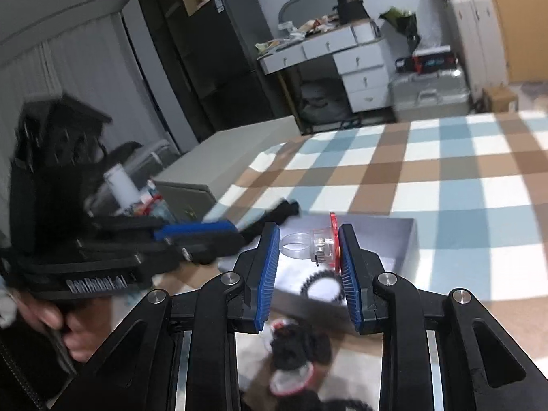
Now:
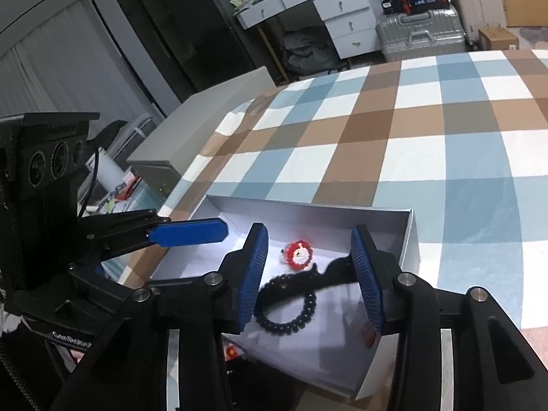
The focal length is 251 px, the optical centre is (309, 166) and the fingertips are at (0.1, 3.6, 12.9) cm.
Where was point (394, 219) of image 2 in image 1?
[401, 226]
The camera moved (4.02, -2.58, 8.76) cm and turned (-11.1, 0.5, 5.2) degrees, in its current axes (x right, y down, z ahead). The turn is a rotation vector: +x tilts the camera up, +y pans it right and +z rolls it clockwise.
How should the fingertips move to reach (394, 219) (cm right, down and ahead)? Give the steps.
In image 1: (401, 226)
Lens distortion: small
With the camera's turn undone = (401, 226) rotated by (11.1, -0.5, -5.2) degrees = (399, 168)
Disparity in y = 168 - 219 = -51 px
Pixels from centre = 168 - 166 = 2 px
Depth = (focal length * move down - pixels from centre * move ahead) / disparity = (251 * (-2.58) - 2 * 8.76) / (-51) = (-647.58 - 17.52) / (-51) = -665.1 / (-51) = 13.0 cm
Right of the camera ~ 4.7 cm
Down from the camera ~ 3.0 cm
From the fingertips = (right, down, depth) - fingertips = (4.7, 3.0, 13.0) - (0.1, 3.6, 12.9) = (4.6, -0.6, 0.1) cm
Would closing now pinch that exact spot? maybe
